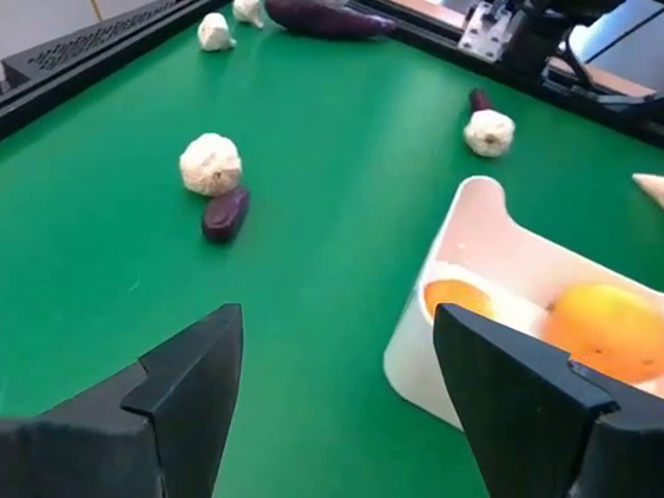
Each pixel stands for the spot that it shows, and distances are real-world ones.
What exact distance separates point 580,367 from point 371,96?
45.3 cm

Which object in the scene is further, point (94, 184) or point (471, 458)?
point (94, 184)

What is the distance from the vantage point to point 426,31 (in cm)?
60.2

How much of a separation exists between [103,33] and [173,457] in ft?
3.64

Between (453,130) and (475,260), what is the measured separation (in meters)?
0.20

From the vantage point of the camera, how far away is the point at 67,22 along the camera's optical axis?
6.521 feet

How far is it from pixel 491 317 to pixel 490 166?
0.24 m

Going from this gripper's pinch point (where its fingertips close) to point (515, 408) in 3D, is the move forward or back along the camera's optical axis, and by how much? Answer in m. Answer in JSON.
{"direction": "back", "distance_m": 0.033}

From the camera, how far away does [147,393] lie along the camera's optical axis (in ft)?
0.20

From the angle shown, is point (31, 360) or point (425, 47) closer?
point (31, 360)

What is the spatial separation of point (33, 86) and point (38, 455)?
1.361ft

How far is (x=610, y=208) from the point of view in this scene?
46.1cm

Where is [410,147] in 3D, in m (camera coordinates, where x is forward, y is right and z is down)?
(0.445, 0.075, -0.099)

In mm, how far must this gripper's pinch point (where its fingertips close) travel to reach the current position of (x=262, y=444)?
159

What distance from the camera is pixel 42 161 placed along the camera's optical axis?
322mm

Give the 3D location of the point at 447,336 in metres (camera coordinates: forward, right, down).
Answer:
(0.102, 0.026, 0.020)

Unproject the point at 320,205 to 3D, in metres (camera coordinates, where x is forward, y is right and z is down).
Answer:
(0.364, -0.010, -0.035)

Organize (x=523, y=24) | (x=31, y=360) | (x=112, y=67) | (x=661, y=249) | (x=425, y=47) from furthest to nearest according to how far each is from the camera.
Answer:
(x=425, y=47) → (x=523, y=24) → (x=661, y=249) → (x=112, y=67) → (x=31, y=360)

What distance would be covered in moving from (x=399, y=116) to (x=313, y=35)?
0.17 m

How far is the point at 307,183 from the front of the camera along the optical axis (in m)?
0.38

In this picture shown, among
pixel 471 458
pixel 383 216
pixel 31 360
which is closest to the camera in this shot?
pixel 31 360

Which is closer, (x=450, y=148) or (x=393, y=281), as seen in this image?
(x=393, y=281)

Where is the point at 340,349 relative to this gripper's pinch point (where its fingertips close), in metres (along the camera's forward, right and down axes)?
(0.177, 0.003, 0.044)

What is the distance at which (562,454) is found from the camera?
0.216 ft

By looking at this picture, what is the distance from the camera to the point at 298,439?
0.24 m

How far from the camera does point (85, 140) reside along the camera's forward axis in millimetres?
346

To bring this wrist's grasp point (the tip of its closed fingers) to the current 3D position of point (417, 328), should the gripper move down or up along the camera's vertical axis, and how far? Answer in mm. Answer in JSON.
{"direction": "down", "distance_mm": 20}
